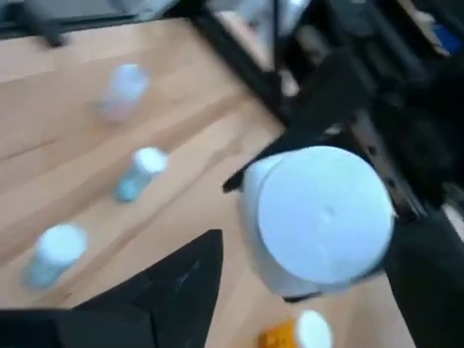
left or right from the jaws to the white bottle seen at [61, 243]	Left.
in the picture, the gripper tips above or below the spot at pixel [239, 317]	Above.
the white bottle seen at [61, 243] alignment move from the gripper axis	Left 14.5cm and down 5.4cm.
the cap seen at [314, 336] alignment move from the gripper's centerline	Right 3.2cm and down 18.7cm.
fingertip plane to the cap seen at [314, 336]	14.3cm.
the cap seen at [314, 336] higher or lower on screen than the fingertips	Lower.
